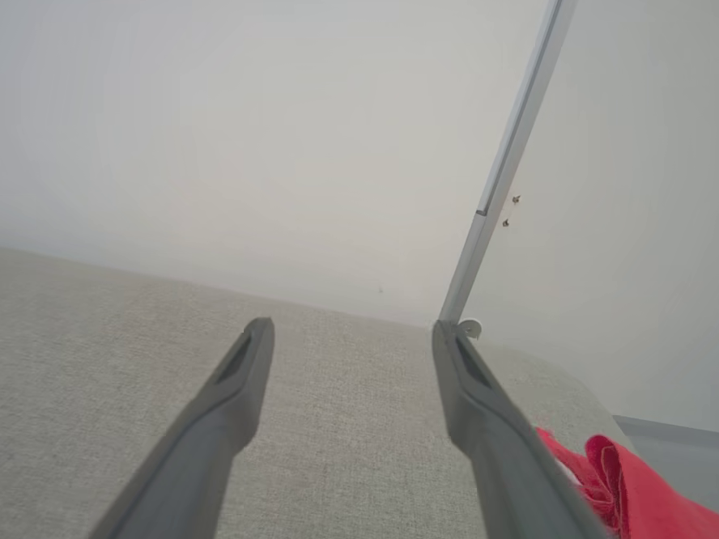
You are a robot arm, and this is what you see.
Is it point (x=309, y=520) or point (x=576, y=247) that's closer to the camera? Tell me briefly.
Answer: Point (x=309, y=520), by the look of it.
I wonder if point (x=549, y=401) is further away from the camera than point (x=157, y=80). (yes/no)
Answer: No
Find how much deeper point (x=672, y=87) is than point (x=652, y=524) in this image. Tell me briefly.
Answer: 0.323 m.
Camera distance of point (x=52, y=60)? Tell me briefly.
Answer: 0.450 m from the camera.
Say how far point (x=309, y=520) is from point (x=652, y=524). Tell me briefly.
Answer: Just about 0.203 m.
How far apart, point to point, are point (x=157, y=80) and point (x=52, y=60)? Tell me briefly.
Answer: Best guess: 0.126 m.
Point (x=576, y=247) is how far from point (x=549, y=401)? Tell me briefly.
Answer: It's about 0.362 m.
